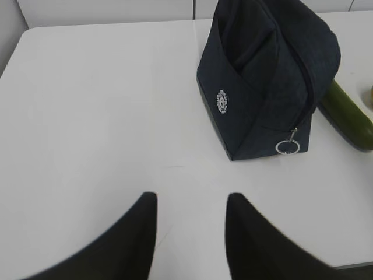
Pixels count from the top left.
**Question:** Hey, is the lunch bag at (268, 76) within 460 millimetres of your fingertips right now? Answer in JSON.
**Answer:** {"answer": true}

